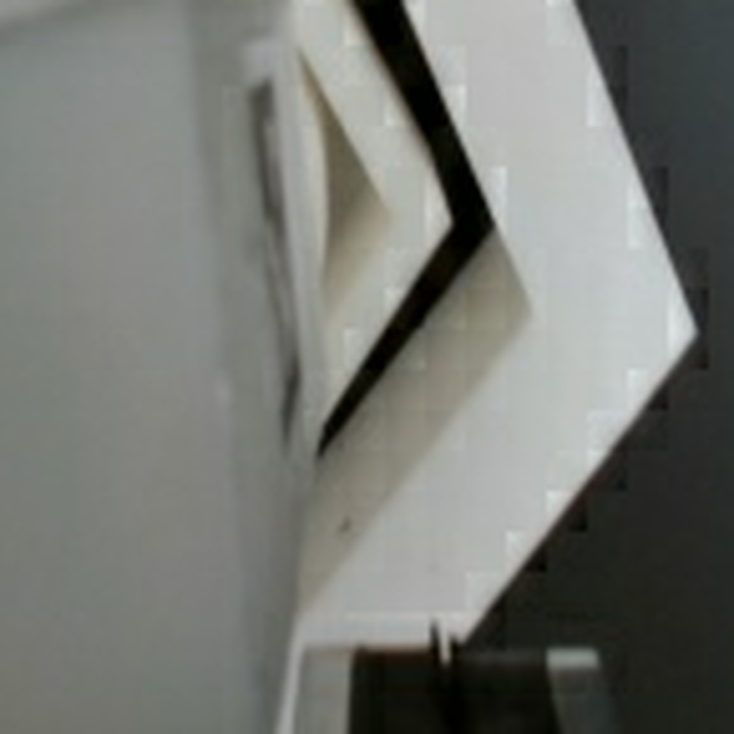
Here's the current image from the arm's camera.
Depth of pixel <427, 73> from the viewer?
14.2 centimeters
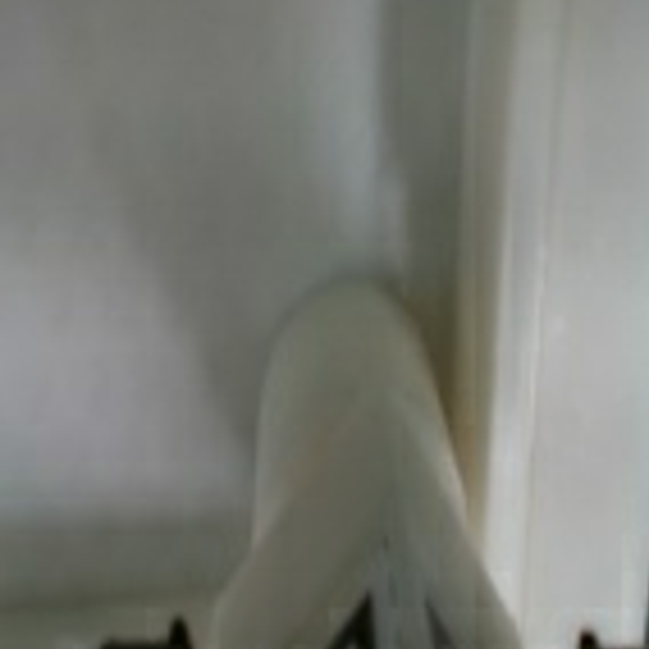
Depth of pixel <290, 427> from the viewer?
9.3 centimeters
